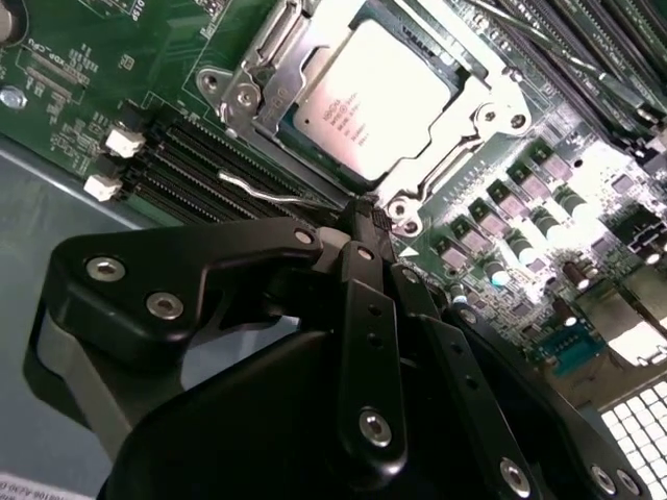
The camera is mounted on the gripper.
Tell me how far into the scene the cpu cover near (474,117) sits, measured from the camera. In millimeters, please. About 142 millimeters
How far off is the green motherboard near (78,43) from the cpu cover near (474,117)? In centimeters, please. About 13.4 centimeters
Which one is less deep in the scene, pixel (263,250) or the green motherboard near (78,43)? Pixel (263,250)
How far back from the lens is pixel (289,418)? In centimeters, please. About 6.9 centimeters
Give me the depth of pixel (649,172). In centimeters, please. About 14.1 centimeters
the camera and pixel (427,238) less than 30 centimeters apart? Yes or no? Yes
